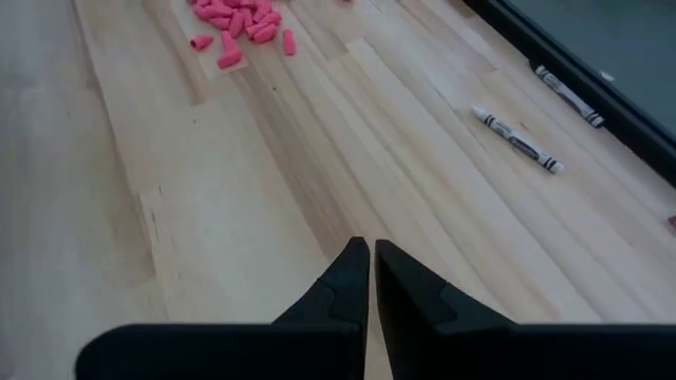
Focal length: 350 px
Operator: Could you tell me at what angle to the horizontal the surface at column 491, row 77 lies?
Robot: around 0°
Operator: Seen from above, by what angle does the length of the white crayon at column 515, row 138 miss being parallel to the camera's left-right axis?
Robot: around 48°
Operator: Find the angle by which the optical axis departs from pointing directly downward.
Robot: around 29°
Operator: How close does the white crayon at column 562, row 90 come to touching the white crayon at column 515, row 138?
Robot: around 0.060 meters
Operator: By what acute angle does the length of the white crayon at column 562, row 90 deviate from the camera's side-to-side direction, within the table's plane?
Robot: around 61°
